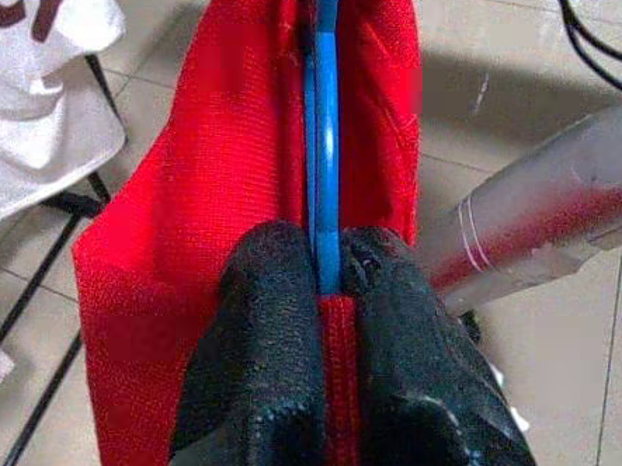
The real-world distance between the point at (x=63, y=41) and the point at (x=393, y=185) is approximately 0.65 m.
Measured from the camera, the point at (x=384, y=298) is 0.07 m away.
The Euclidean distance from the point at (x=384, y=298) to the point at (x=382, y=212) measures 0.05 m.
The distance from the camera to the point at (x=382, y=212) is 0.12 m.
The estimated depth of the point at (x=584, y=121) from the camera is 0.40 m.
